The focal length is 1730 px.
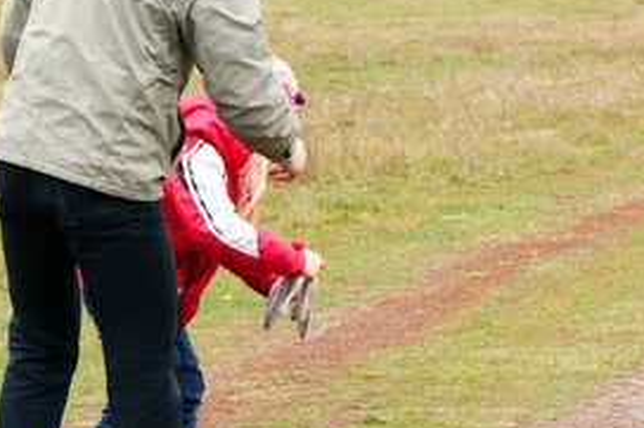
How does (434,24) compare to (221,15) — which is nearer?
(221,15)

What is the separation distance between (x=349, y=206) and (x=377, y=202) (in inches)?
9.8

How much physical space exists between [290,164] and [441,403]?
8.16 ft

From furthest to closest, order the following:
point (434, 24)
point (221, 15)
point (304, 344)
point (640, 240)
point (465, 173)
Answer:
point (434, 24), point (465, 173), point (640, 240), point (304, 344), point (221, 15)

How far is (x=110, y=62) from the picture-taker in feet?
14.2

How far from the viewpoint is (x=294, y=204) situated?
41.6 feet

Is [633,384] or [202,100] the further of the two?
[633,384]

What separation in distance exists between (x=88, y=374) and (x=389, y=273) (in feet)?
9.74

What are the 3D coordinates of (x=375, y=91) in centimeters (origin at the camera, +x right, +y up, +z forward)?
(62, 145, 2035)

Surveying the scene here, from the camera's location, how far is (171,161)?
4562 mm

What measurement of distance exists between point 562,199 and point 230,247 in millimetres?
8472

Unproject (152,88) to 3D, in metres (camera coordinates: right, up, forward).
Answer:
(-0.43, 0.32, 4.39)

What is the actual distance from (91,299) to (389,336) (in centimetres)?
411

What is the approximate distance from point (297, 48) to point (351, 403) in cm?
1966

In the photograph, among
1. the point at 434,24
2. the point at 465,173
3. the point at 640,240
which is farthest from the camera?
the point at 434,24

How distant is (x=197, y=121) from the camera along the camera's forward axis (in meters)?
4.90

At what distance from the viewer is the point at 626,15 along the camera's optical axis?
3264 cm

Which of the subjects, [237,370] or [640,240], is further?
[640,240]

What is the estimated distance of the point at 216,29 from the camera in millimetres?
4359

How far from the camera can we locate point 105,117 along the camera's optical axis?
4340 millimetres

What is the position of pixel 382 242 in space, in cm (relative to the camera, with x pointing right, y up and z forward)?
(40, -19, 1143)

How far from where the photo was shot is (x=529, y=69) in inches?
891

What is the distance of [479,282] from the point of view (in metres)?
9.96
